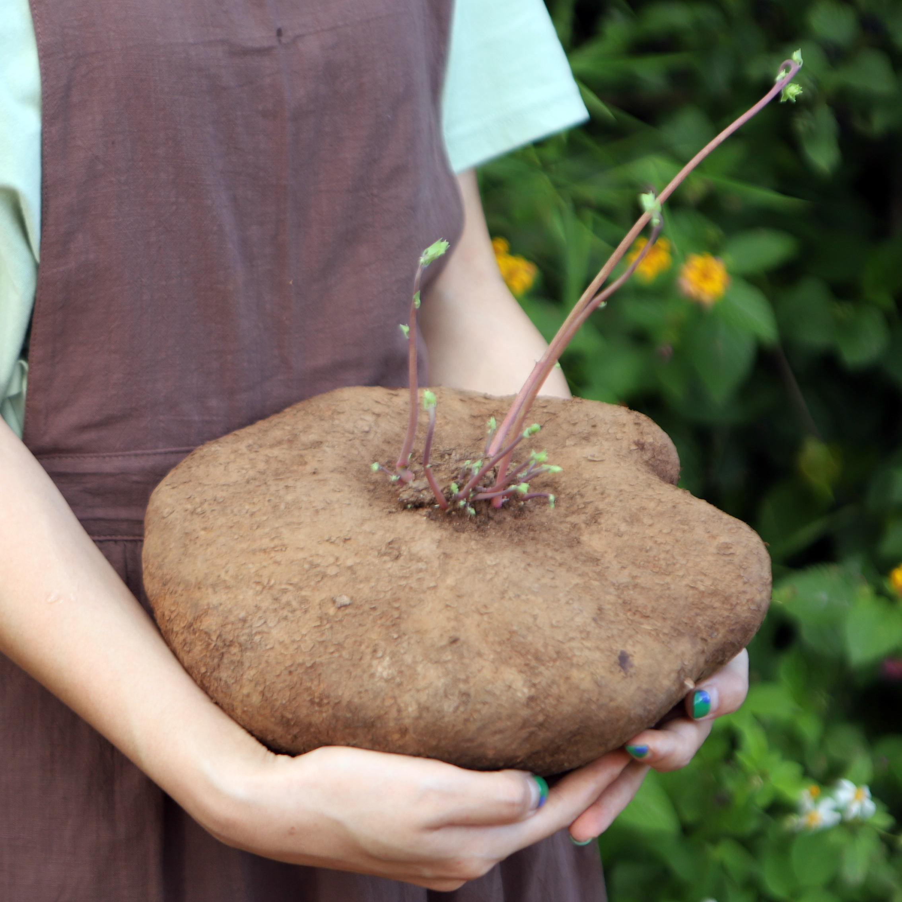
<question>the depth at pixel (284, 660) in cm?</question>
<answer>51.6</answer>
<question>Okay, pixel (357, 175) versus the large brown tuber near (452, 566): which one's closer to the camera?</question>
<answer>large brown tuber near (452, 566)</answer>
<question>Has pixel (0, 223) got more than 40 cm of space between it and the camera?</question>
<answer>yep</answer>
<question>In this picture, how far from the camera is pixel (107, 396) in cm?</question>
<answer>60.0</answer>
<question>What's the length of the vector from the large brown tuber near (452, 566) to pixel (107, 396) in cm?</question>
<answer>18.5</answer>
